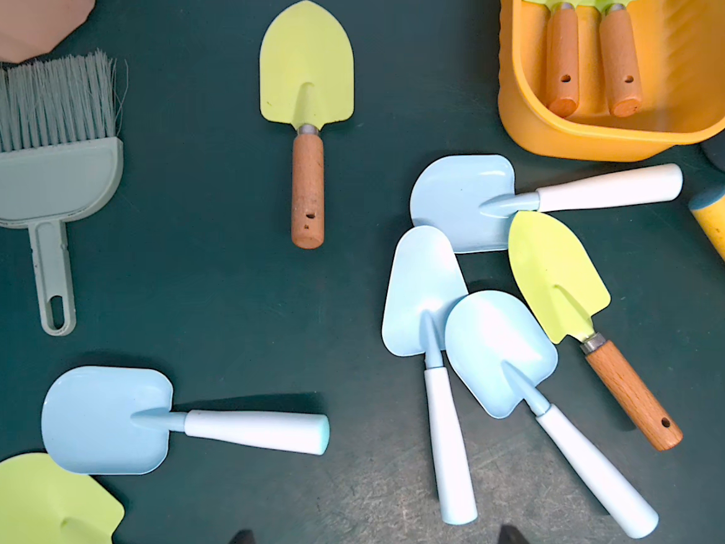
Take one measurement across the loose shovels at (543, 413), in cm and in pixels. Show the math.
True size ≈ 19.9 cm
Opposite edges: (463, 299), (630, 536)
Apparent size = √((630 - 463)² + (536 - 299)²) = 290 px
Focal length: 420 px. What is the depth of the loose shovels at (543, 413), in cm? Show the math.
Depth = focal length × true size / apparent size = 420 × 19.9 / 290 = 28.8 cm
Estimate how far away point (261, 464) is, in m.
0.311
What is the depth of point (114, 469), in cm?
29.5
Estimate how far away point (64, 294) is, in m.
0.304
